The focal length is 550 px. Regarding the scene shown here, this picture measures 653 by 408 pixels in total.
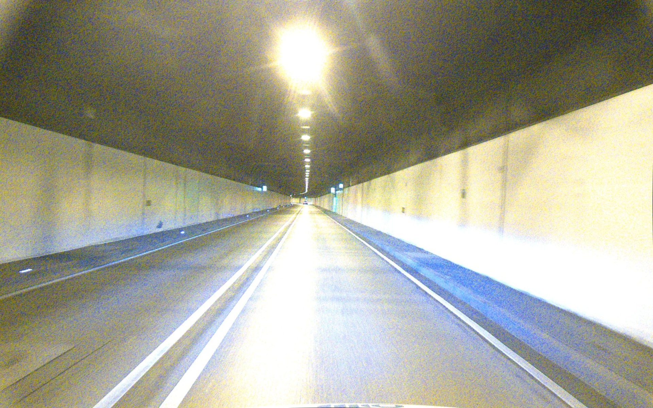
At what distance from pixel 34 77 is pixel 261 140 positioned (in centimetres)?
2126

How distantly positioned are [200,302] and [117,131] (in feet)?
33.2

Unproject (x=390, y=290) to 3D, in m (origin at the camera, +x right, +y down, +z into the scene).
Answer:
(1.02, 1.49, 9.51)

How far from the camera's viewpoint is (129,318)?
7137 mm

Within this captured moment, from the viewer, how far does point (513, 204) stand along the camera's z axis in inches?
385

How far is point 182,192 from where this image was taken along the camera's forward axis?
83.9 ft

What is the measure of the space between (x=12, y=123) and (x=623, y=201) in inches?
423

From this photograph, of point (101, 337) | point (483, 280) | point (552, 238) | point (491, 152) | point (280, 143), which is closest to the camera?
point (101, 337)

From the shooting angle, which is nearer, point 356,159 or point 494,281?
point 494,281

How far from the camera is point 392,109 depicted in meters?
21.1

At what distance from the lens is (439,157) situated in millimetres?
15576

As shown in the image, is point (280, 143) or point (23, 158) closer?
point (23, 158)

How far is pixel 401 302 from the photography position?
853cm

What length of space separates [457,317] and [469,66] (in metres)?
7.34

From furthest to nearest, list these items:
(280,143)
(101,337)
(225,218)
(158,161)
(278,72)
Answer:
(225,218) → (280,143) → (158,161) → (278,72) → (101,337)

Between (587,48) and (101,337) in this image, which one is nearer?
(101,337)

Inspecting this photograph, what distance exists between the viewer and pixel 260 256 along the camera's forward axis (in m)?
15.1

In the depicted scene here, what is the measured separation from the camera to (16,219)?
440 inches

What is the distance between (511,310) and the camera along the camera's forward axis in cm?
720

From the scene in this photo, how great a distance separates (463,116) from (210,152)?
22014 millimetres

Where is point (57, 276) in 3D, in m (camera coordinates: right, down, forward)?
(-5.33, 1.40, 10.66)

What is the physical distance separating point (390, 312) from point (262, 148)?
3130 centimetres

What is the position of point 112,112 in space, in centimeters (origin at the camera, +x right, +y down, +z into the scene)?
(-649, -250, 1624)
